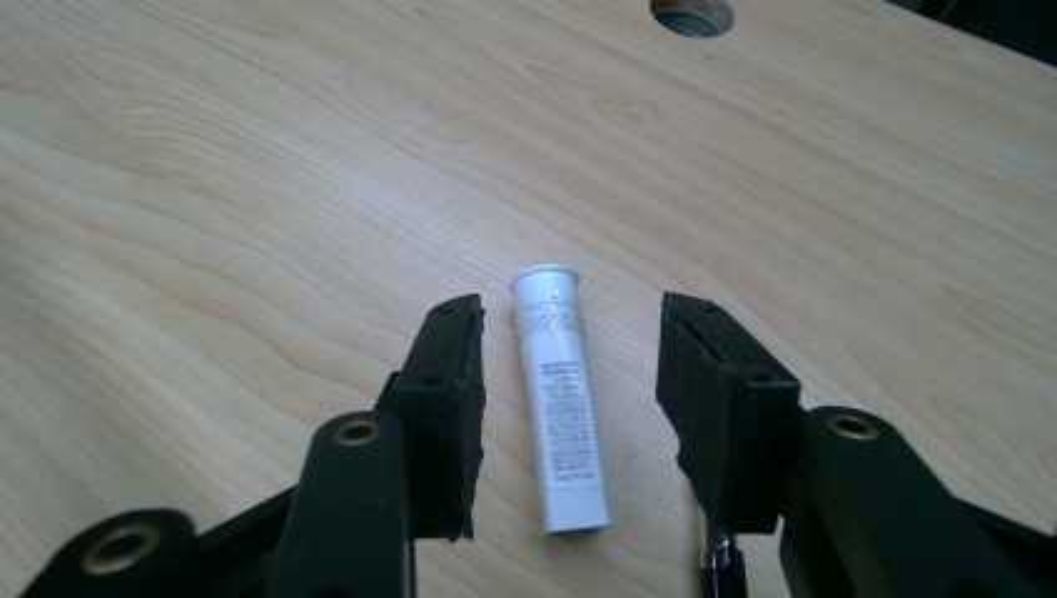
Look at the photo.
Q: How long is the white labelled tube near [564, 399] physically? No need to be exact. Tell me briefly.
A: Looks like 9 centimetres.
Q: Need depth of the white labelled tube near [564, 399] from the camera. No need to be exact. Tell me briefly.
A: Maybe 18 centimetres.
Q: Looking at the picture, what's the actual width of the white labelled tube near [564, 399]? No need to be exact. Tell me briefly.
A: 2 centimetres wide.
